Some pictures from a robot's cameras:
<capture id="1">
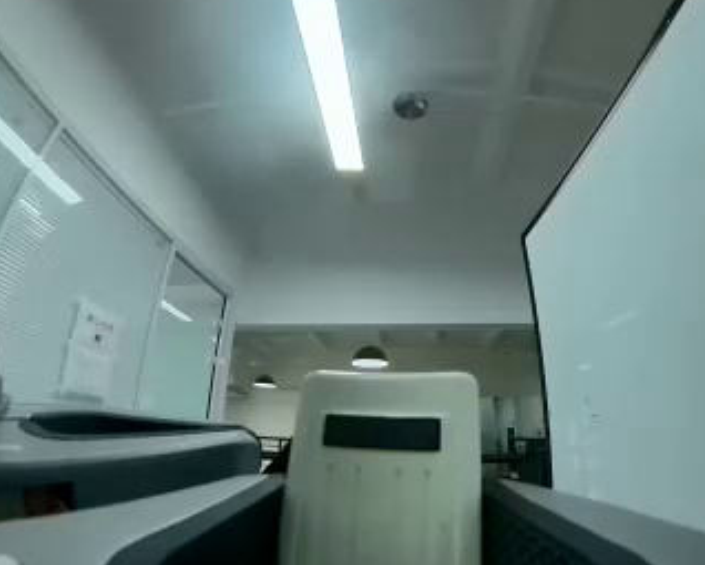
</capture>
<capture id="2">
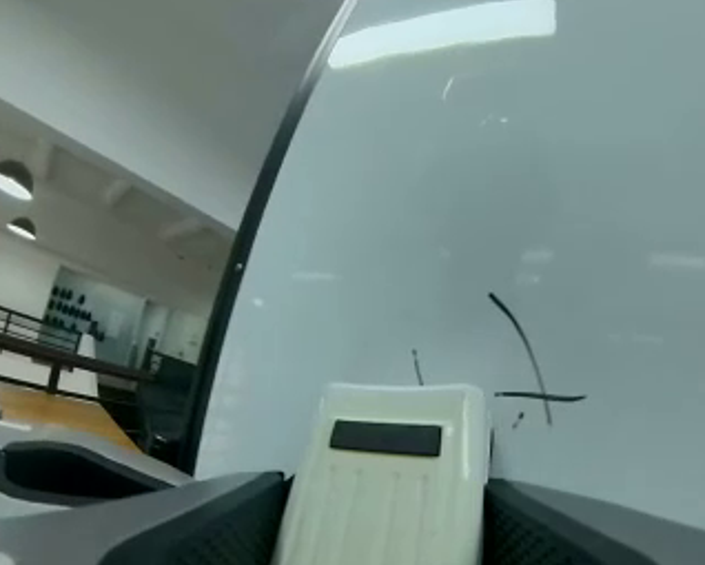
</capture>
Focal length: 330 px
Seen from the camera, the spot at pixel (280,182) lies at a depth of 0.2 metres.
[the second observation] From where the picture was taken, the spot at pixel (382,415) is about 0.1 metres away.
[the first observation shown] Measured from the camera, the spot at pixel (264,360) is 5.1 metres away.
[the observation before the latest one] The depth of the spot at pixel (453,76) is 2.1 metres.
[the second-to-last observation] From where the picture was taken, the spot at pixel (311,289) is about 3.1 metres away.
